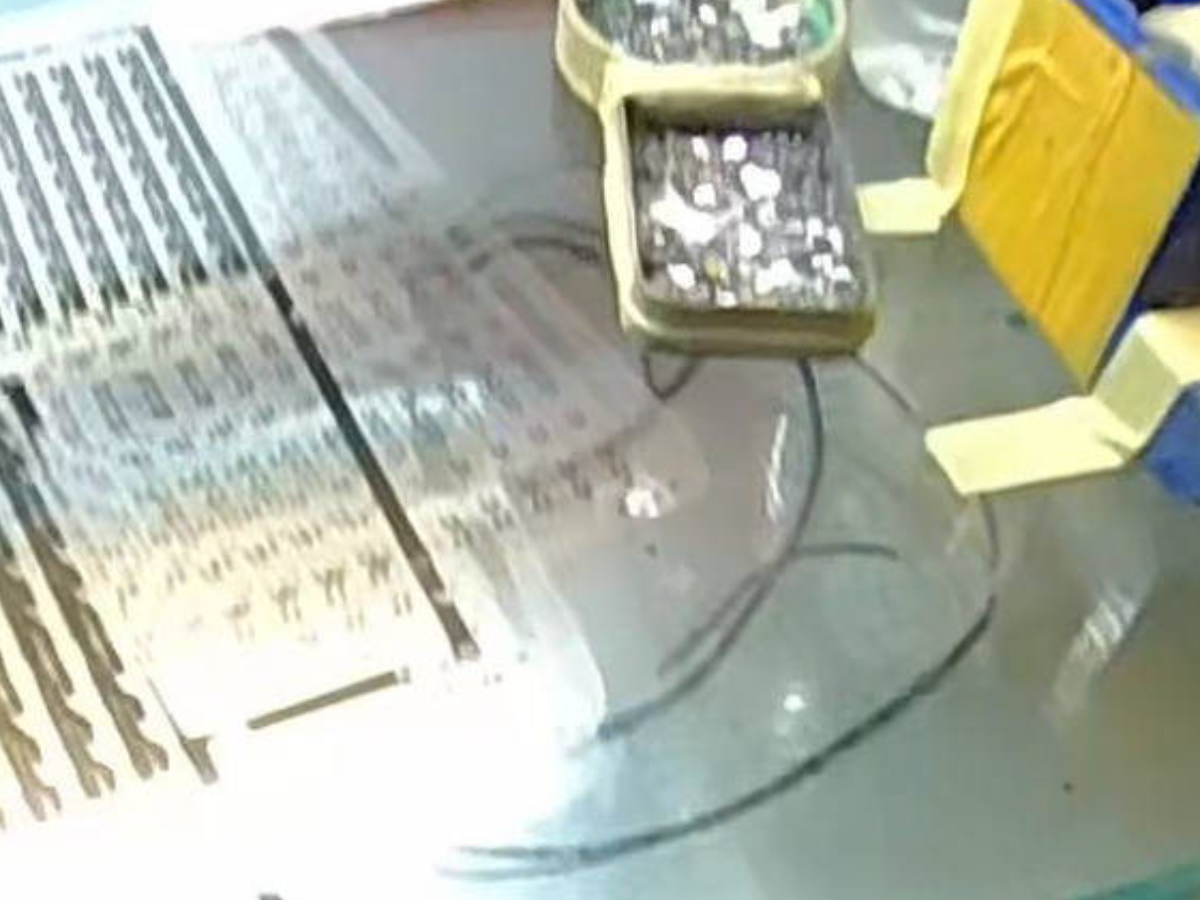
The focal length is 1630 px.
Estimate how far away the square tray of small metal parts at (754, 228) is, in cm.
41.9
